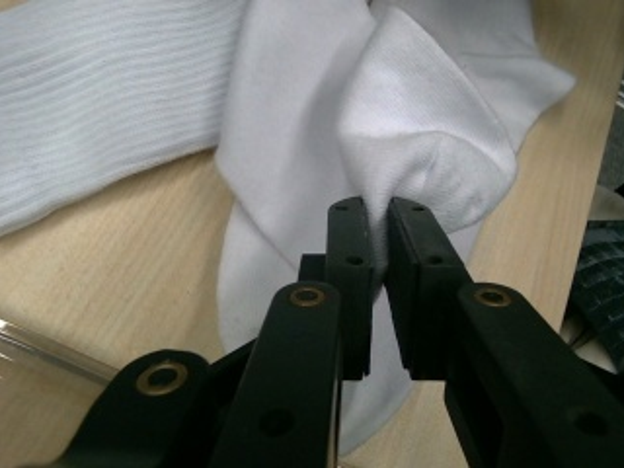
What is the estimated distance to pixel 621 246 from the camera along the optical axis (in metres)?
0.21

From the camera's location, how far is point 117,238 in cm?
13.6

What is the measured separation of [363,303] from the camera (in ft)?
0.26

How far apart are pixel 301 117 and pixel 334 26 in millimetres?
41

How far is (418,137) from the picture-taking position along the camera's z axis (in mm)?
127

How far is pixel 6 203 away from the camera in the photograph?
0.13 metres

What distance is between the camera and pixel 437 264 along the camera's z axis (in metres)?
0.08

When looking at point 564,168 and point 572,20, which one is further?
point 572,20

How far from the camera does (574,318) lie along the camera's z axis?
188 millimetres

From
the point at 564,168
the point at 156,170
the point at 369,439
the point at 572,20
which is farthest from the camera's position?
the point at 572,20

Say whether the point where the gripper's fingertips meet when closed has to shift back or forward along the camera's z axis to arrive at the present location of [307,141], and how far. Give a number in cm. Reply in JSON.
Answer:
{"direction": "forward", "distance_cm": 2.0}

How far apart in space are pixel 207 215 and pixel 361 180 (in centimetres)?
5.4

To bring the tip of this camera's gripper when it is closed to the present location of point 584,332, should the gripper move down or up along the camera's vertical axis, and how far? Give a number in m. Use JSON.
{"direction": "down", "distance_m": 0.039}

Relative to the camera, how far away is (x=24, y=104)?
14.4 centimetres

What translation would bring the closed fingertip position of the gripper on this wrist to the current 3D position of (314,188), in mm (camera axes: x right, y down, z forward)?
(-18, -21, 14)

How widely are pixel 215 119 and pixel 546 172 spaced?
135mm

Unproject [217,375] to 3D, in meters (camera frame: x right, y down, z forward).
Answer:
(-0.014, 0.022, 0.066)

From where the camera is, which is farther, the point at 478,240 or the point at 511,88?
the point at 511,88

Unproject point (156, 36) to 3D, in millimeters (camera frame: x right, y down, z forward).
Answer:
(-56, -72, 159)

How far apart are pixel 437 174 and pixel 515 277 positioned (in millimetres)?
60

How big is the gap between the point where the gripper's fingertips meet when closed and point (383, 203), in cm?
1.6

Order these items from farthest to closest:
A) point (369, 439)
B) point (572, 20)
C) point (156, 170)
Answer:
point (572, 20) > point (156, 170) > point (369, 439)

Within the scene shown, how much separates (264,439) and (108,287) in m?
0.10

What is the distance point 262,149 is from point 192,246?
0.127 feet

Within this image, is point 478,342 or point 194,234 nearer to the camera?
point 478,342

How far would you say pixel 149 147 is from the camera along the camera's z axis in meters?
0.15

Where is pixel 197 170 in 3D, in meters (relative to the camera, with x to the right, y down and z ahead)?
(-0.038, -0.021, 0.147)
